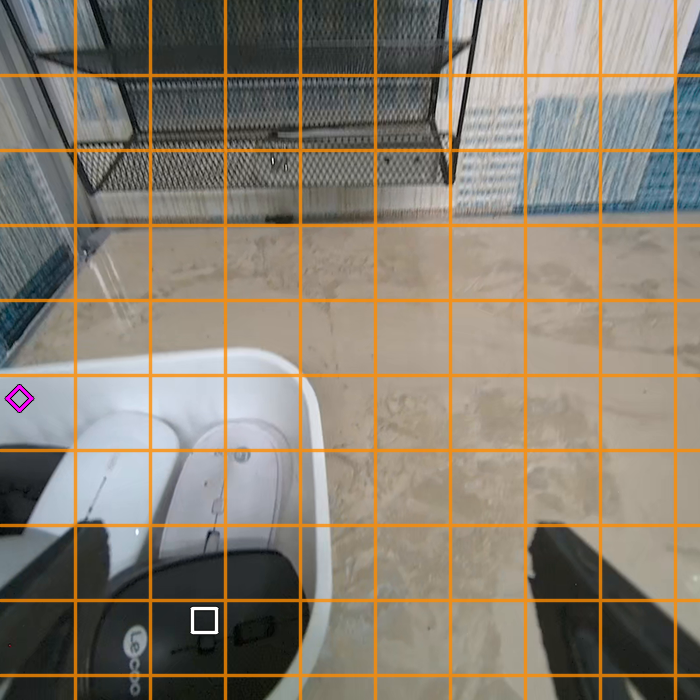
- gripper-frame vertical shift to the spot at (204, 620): Down: 0.099 m
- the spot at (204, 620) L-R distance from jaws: Left: 0.048 m
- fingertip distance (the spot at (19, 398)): 0.242 m
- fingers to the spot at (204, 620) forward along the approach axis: 0.039 m
